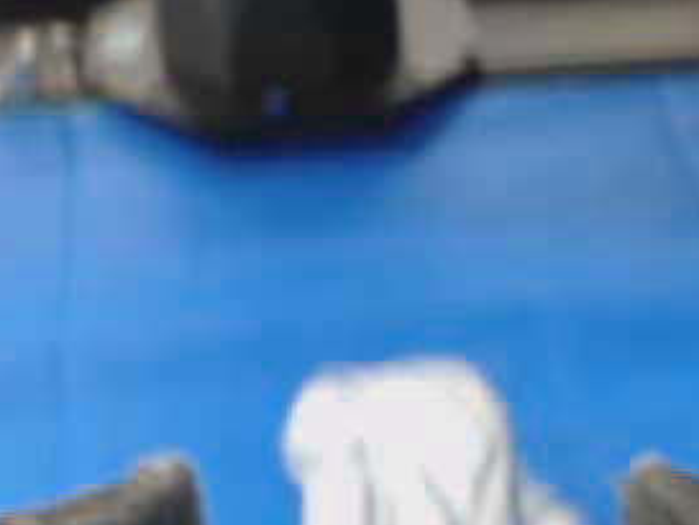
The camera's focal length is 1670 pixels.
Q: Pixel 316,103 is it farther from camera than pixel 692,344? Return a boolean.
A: True
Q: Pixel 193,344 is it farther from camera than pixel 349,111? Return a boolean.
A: False
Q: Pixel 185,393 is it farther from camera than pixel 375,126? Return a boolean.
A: False
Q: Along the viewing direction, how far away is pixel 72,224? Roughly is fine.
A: Roughly 73 cm
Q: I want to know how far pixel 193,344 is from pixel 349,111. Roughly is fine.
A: Roughly 18 cm
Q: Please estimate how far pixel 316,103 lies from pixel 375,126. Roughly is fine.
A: Roughly 3 cm
